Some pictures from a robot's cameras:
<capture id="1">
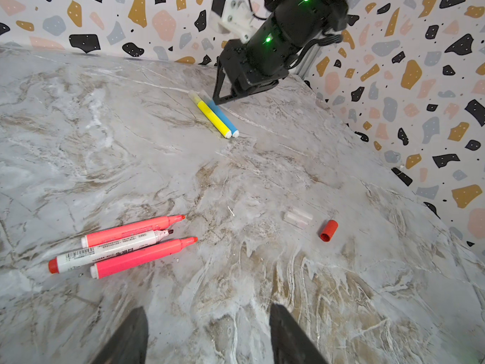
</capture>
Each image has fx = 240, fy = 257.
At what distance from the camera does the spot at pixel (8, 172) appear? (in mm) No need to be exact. 253 mm.
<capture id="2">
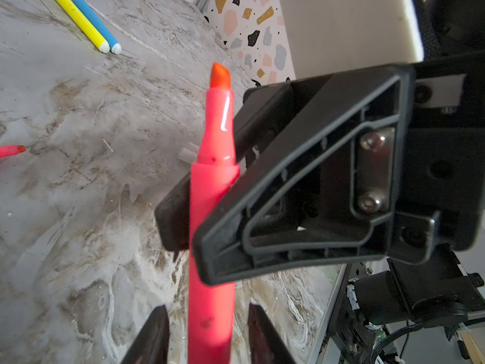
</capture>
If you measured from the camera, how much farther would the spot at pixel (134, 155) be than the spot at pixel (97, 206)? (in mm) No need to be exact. 58 mm.
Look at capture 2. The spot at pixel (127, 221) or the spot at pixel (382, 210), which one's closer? The spot at pixel (382, 210).
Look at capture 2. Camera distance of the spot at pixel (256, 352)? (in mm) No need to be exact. 80 mm.
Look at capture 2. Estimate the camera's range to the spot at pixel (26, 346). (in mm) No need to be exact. 131 mm.
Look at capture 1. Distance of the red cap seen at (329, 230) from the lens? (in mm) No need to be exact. 405 mm.
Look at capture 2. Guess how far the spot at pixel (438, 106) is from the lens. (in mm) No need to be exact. 92 mm.
